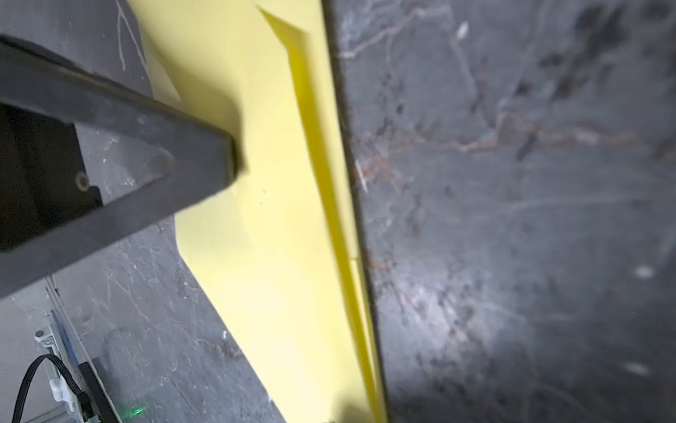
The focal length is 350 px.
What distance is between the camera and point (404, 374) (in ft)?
0.246

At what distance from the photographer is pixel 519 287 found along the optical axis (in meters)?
0.056

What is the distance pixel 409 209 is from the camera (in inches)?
2.70

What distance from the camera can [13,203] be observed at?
9.6 cm

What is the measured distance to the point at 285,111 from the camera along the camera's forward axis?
83 mm

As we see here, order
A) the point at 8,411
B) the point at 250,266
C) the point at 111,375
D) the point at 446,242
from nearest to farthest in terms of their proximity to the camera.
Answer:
the point at 446,242 → the point at 250,266 → the point at 111,375 → the point at 8,411

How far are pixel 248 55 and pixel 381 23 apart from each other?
38 mm

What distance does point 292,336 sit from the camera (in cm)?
9.9

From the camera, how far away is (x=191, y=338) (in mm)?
160

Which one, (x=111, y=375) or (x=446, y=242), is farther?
(x=111, y=375)

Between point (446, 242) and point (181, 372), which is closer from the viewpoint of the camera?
point (446, 242)

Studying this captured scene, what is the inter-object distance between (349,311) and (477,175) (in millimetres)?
41

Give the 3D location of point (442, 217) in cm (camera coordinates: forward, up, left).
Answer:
(6.4, -0.1, -1.9)

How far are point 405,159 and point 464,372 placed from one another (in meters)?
0.040

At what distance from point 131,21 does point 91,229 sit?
3.46 inches

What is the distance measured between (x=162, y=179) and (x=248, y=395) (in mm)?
83

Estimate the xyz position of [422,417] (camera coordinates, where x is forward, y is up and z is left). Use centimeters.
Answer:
(7.3, -4.3, -1.9)

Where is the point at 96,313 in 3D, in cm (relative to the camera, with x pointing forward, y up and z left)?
(30.5, -8.6, 21.5)

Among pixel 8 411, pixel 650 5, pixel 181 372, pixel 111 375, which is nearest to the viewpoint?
pixel 650 5

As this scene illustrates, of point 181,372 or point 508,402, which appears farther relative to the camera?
point 181,372

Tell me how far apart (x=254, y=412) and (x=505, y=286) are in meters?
0.111

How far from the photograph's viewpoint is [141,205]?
9.8cm

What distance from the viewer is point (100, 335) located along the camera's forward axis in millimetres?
311
